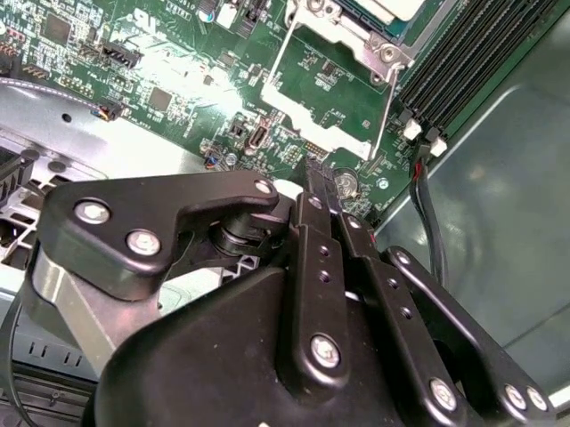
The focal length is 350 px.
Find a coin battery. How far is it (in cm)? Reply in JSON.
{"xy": [345, 184], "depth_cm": 22.9}
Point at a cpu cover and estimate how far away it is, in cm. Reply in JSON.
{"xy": [356, 43], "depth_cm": 18.1}
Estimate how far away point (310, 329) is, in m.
0.067
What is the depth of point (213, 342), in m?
0.062
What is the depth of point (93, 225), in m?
0.069
